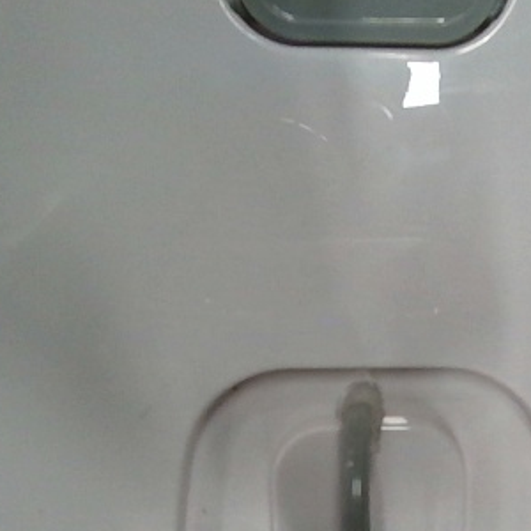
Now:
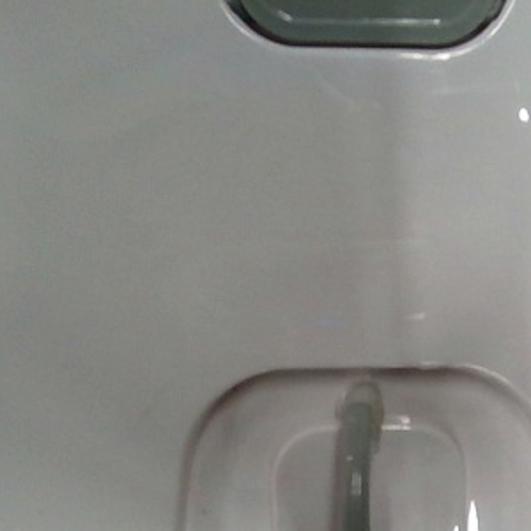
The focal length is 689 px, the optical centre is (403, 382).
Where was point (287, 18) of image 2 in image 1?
moved
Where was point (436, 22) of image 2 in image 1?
moved
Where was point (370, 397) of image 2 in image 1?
moved
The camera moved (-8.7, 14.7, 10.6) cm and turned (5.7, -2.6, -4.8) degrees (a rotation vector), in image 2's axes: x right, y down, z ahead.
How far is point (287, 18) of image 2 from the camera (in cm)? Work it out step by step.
In image 1: it moved, so can't triangulate
Depth by eye ≈ 16.4 cm
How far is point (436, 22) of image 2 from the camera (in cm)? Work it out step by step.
In image 1: it moved, so can't triangulate
Depth by eye ≈ 16.6 cm
